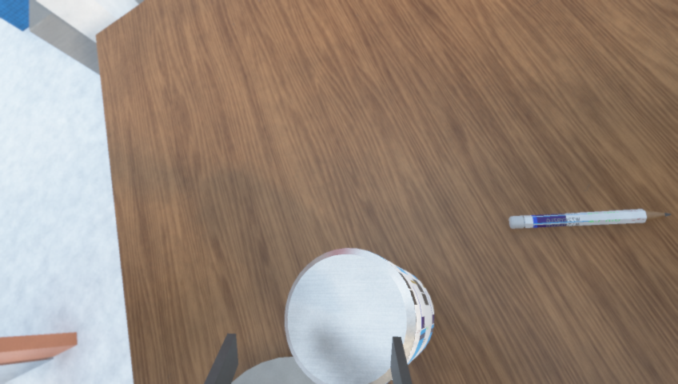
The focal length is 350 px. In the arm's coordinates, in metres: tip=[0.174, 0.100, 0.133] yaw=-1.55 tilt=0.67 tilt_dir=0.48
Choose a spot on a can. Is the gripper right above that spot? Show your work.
Can: pixel (355, 317)
Where the gripper would land if lowered vertically: (341, 341)
Offset right in the picture ≈ 0.007 m
Offset up in the picture ≈ 0.012 m
Picture right, in the arm's axes = (cos(yaw), sin(yaw)) = (cos(-1.55), sin(-1.55)) = (0.021, -1.000)
Picture up, in the arm's axes = (-sin(yaw), cos(yaw)) = (1.000, 0.021)
Move = offset right × picture right + offset up × picture up = 0.007 × (0.021, -1.000) + 0.012 × (1.000, 0.021) = (0.012, -0.007) m
Target = tip + move = (0.174, 0.100) + (0.012, -0.007) = (0.186, 0.093) m
Distance to move = √(0.012² + (-0.007)²) = 0.014 m
Lined up (within 0.02 m)? 0.014 < 0.02, so yes
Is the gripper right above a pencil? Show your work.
Pencil: pixel (584, 218)
Where the gripper would land if lowered vertically: (341, 341)
Offset right in the picture ≈ 0.147 m
Offset up in the picture ≈ 0.079 m
Picture right, in the arm's axes = (cos(yaw), sin(yaw)) = (cos(-1.55), sin(-1.55)) = (0.021, -1.000)
Picture up, in the arm's axes = (-sin(yaw), cos(yaw)) = (1.000, 0.021)
Move = offset right × picture right + offset up × picture up = 0.147 × (0.021, -1.000) + 0.079 × (1.000, 0.021) = (0.082, -0.145) m
Target = tip + move = (0.174, 0.100) + (0.082, -0.145) = (0.256, -0.045) m
Distance to move = √(0.082² + (-0.145)²) = 0.167 m
Lined up (within 0.02 m)? 0.167 ≥ 0.02, so no
